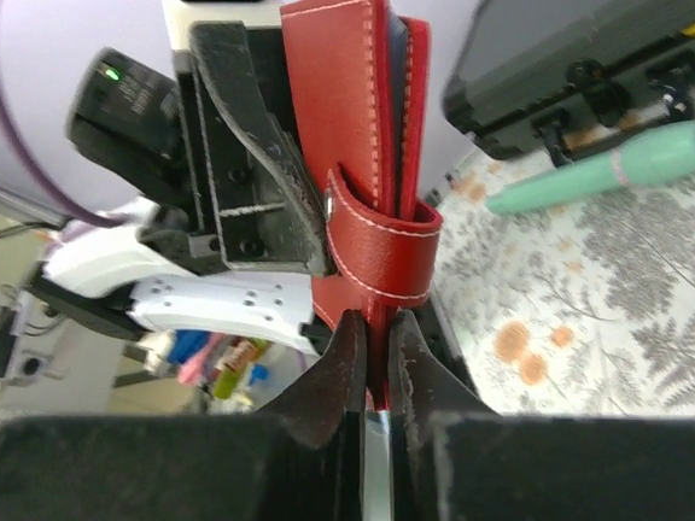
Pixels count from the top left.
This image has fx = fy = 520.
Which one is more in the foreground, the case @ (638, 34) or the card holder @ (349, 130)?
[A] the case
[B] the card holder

[B] the card holder

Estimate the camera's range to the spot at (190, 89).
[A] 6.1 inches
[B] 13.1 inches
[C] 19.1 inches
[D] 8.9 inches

[D] 8.9 inches

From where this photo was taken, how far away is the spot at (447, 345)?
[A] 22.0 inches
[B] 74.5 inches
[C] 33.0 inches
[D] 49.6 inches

[A] 22.0 inches

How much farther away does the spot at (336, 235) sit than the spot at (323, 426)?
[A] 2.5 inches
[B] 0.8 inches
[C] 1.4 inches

[A] 2.5 inches

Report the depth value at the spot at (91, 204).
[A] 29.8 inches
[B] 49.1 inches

[A] 29.8 inches

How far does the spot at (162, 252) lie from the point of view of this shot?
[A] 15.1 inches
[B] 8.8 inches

[A] 15.1 inches

